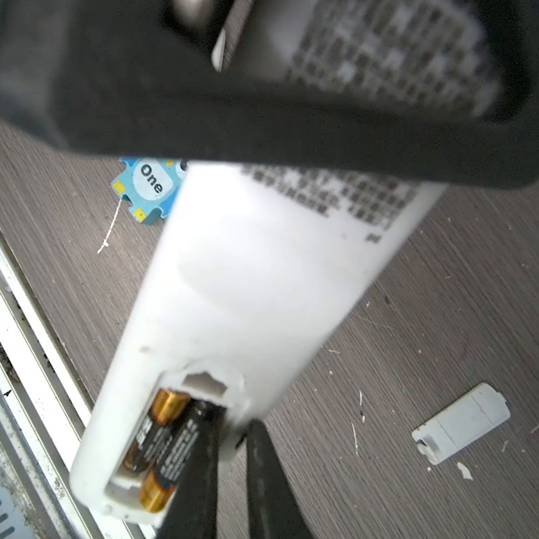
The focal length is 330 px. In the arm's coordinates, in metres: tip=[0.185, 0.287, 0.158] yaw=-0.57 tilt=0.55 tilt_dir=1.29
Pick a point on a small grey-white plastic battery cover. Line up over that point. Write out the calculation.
Small grey-white plastic battery cover: at (462, 430)
Where the gripper would land: (230, 437)
Error right in the image ~ 0.132 m
Error up in the image ~ -0.057 m (measured parallel to the ground, though from here the point appears above the landing spot)
Image right, in the arm's axes = (cos(yaw), sin(yaw)) = (cos(-0.57), sin(-0.57)) = (0.842, -0.540)
Image up, in the arm's axes = (-sin(yaw), cos(yaw)) = (0.540, 0.842)
Move = error right * image right + error up * image up = 0.132 * (0.842, -0.540) + (-0.057) * (0.540, 0.842) = (0.080, -0.119) m
Goal = tip + move = (0.185, 0.287) + (0.080, -0.119) = (0.265, 0.168) m
Length of the move = sqrt(0.080**2 + (-0.119)**2) = 0.143 m
Lined up to begin with (within 0.02 m)? 0.143 >= 0.02, so no
